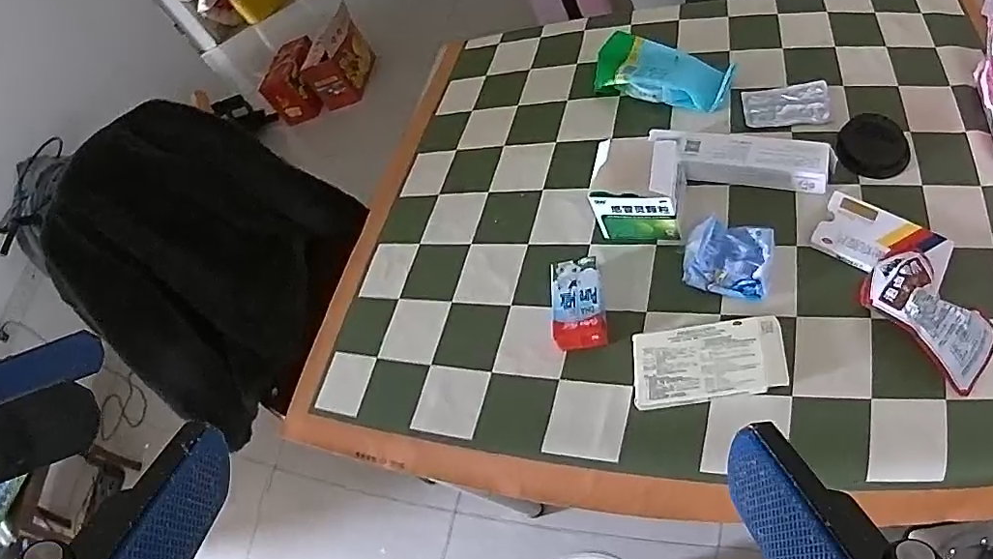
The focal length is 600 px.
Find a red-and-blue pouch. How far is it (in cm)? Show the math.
Pixel: (577, 303)
Opposite edges: (570, 261), (582, 349)
Apparent size = sqrt((582 - 570)^2 + (349 - 261)^2) = 89 px
Physical size: about 8.9 cm
Distance = focal length * physical size / apparent size = 600 * 8.9 / 89 = 60.0 cm
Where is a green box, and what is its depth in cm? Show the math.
Pixel: (633, 203)
Opposite edges: (635, 137), (635, 242)
Apparent size = 242 - 137 = 105 px
Physical size: about 10.8 cm
Distance = focal length * physical size / apparent size = 600 * 10.8 / 105 = 61.7 cm
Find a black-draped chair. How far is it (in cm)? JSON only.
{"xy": [193, 256], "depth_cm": 106.6}
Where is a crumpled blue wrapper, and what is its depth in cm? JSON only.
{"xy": [727, 258], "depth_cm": 53.9}
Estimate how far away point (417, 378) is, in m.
0.635
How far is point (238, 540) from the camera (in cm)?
145.0
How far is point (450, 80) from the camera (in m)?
0.927
